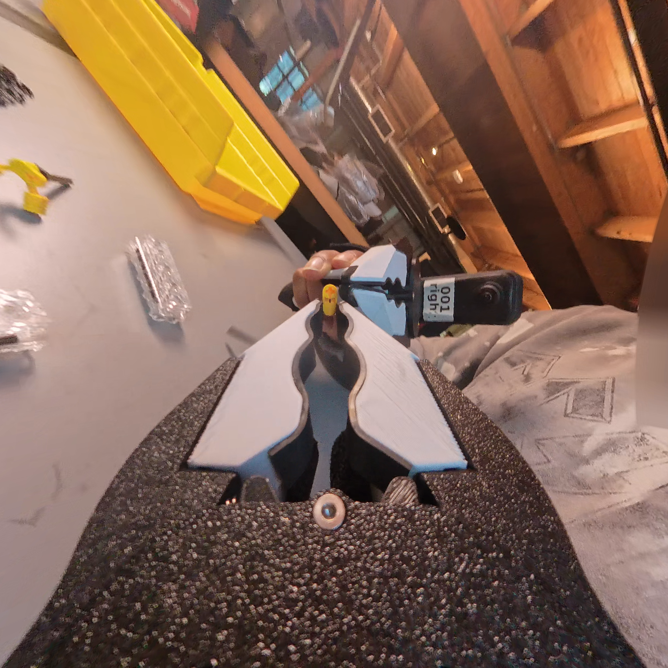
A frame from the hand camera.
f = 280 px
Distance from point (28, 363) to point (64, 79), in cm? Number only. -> 34.4
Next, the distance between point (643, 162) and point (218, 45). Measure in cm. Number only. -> 424.6
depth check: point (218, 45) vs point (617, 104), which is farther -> point (617, 104)
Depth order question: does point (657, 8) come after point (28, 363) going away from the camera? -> Yes.
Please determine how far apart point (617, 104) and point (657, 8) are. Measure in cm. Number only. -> 121.1
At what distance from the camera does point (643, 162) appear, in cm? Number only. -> 284.1
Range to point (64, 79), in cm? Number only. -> 28.0
